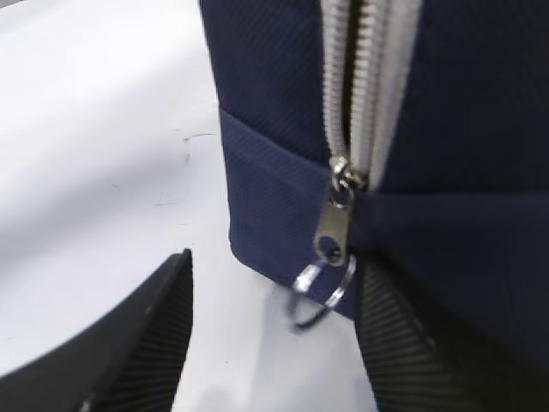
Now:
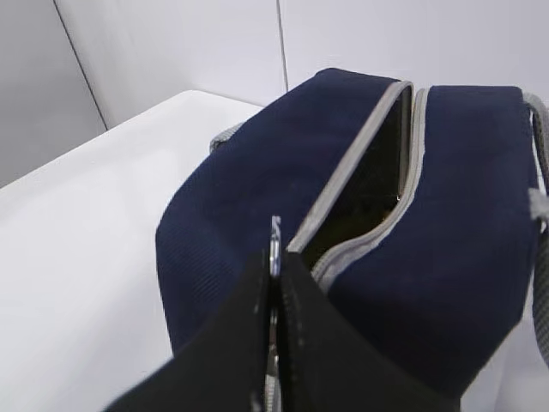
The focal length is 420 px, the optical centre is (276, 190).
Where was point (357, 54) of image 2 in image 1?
out of view
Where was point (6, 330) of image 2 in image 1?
[16, 98]
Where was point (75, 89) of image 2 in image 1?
out of view
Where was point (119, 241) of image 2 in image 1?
[154, 35]
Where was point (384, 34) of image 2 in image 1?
out of view
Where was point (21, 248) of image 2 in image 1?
[45, 38]
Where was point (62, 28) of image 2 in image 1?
out of view
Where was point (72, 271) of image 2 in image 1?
[97, 56]
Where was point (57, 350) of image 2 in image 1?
[69, 115]
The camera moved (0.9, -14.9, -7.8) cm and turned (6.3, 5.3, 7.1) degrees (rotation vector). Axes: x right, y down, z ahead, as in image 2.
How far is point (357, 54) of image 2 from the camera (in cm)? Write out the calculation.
Same point in image 1: out of view, so can't triangulate
Depth by eye ≈ 55.3 cm
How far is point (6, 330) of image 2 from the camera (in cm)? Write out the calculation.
Same point in image 1: (16, 98)
Lens distortion: small
Without the rotation = (16, 98) rotated by (-6.3, -5.3, -7.1) degrees = (-44, 178)
Disparity in y = 178 - 330 = -152 px
Pixels from centre = 178 - 190 = -12 px
Depth = (focal length · move down - pixels from centre · move ahead) / disparity = (420 · (-14.9) - (-12) · (-7.8)) / (-152) = (-6258 - 93.6) / (-152) = -6351.6 / (-152) = 41.8 cm
